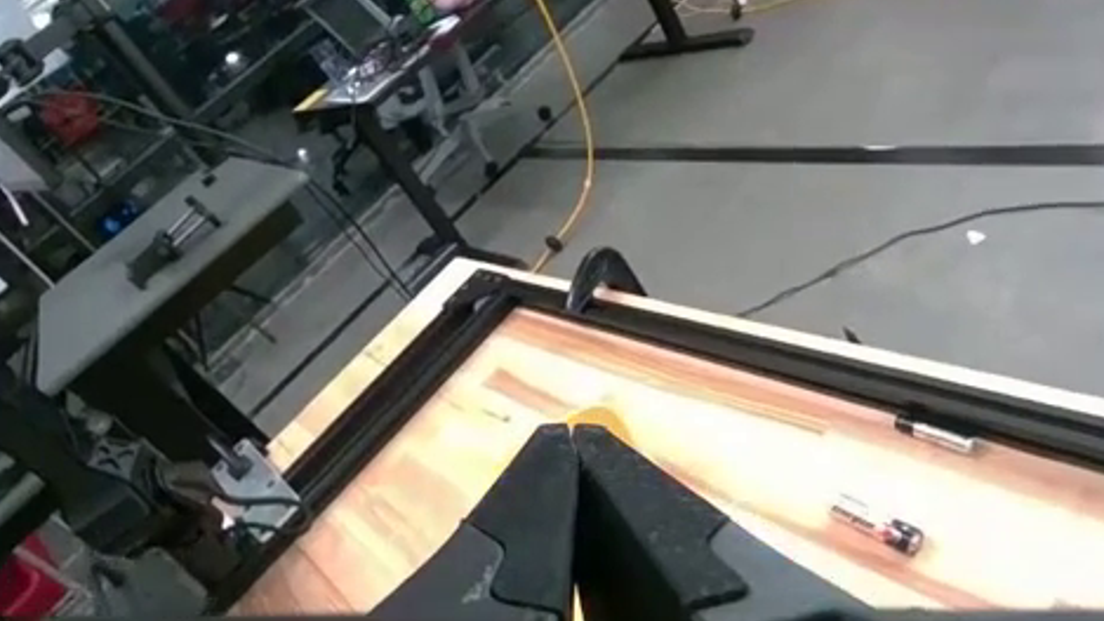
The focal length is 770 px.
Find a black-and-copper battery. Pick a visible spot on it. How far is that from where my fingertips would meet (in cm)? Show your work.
Where the fingertips would meet: pixel (584, 458), depth ~ 10.9 cm
Black-and-copper battery: pixel (855, 513), depth ~ 42.5 cm
Forward = object depth - fingertip depth = 42.5 - 10.9 = 31.6 cm
Right of the fingertips ~ 18.1 cm
Down from the fingertips ~ 8.5 cm
Total distance = sqrt(forward**2 + right**2 + down**2) = sqrt(31.6**2 + 18.1**2 + 8.5**2) = 37.4 cm
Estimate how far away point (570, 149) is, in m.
3.340
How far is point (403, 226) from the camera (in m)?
3.530
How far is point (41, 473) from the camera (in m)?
0.568
